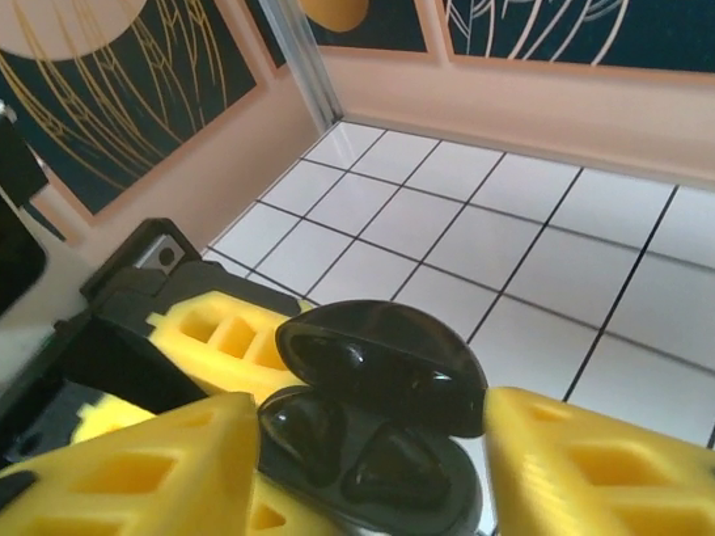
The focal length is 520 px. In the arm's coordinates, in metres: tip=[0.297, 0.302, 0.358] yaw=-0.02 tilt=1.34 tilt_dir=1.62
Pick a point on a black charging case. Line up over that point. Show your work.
Black charging case: at (355, 440)
Spot straight below the gripper: (387, 443)
Gap right in the image ≈ -0.006 m
Gap up in the image ≈ 0.002 m
Image right, in the arm's axes = (cos(yaw), sin(yaw)) = (cos(-0.02), sin(-0.02)) = (1.000, -0.020)
Image up, in the arm's axes = (-sin(yaw), cos(yaw)) = (0.020, 1.000)
Move = gap right × image right + gap up × image up = -0.006 × (1.000, -0.020) + 0.002 × (0.020, 1.000) = (-0.006, 0.002) m
New position = tip + move = (0.297, 0.302) + (-0.006, 0.002) = (0.291, 0.304) m
Distance to move = √((-0.006)² + 0.002²) = 0.006 m
Already lined up (within 0.02 m)? 0.006 < 0.02, so yes
